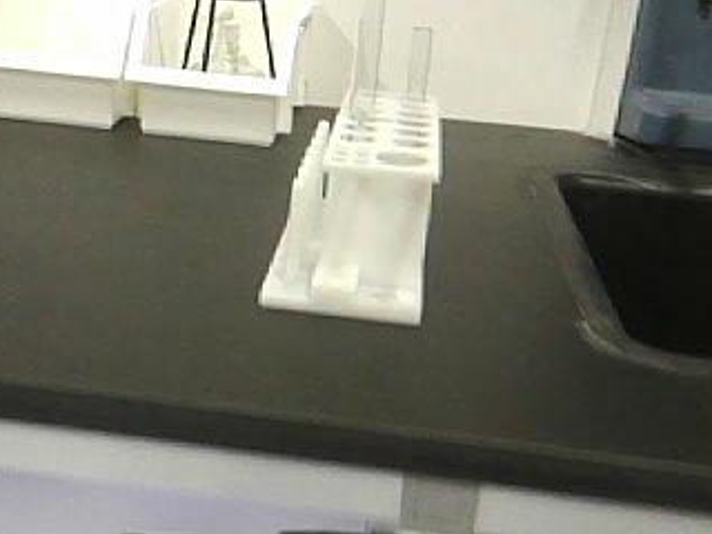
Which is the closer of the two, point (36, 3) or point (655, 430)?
point (655, 430)

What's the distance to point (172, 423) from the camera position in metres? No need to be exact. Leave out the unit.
0.55

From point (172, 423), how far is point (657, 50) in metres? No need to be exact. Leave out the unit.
0.82

